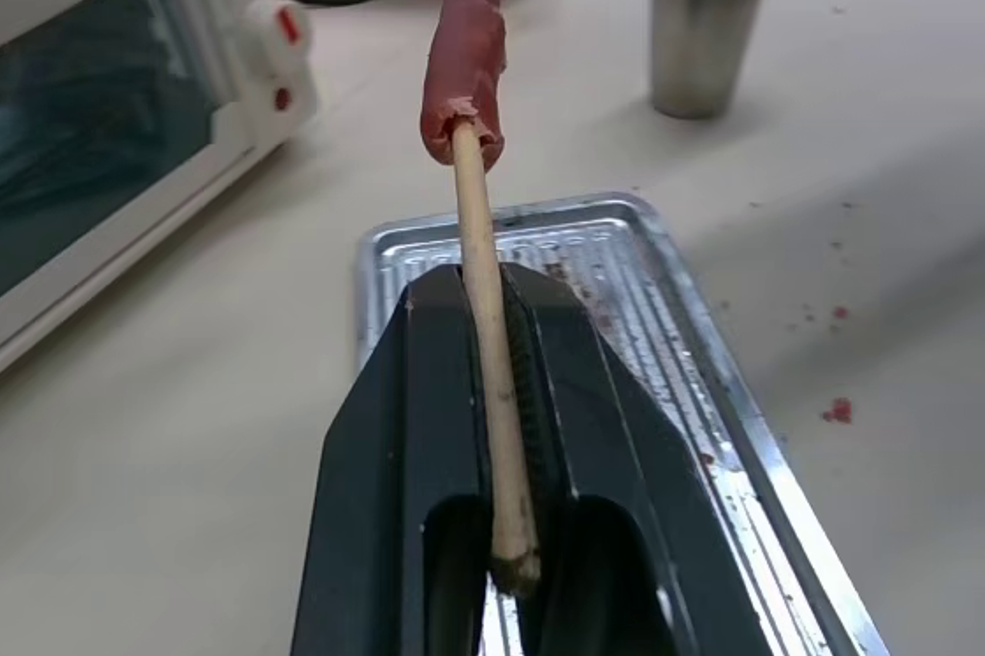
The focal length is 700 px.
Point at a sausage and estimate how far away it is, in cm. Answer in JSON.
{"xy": [466, 65], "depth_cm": 13.1}
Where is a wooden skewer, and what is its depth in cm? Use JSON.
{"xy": [518, 567], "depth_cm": 6.3}
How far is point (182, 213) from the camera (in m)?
0.322
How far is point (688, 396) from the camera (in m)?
0.245
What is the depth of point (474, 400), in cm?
6.6
